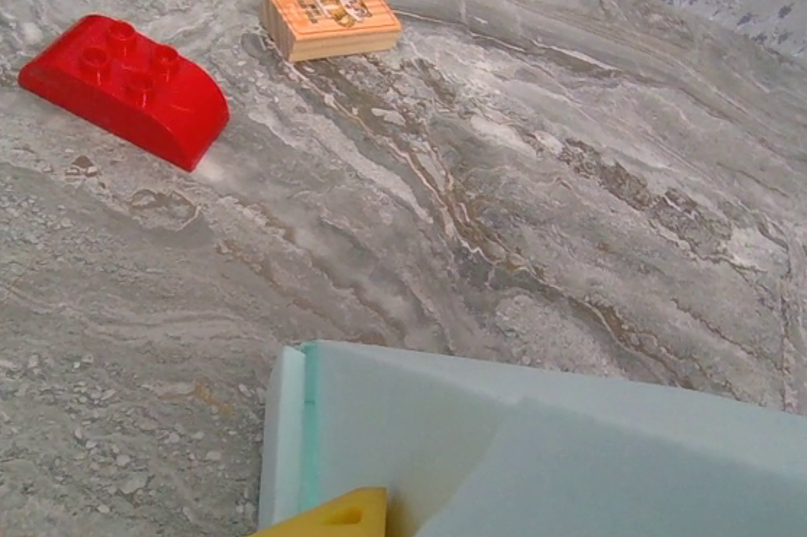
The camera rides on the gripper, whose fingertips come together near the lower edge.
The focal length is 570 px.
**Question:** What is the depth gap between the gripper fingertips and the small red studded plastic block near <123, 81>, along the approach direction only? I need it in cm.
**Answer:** 14 cm.

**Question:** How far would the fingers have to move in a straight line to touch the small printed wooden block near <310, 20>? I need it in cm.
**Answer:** 23 cm.

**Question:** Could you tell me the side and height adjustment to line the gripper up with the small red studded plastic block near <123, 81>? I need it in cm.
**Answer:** Left 9 cm, then up 6 cm.

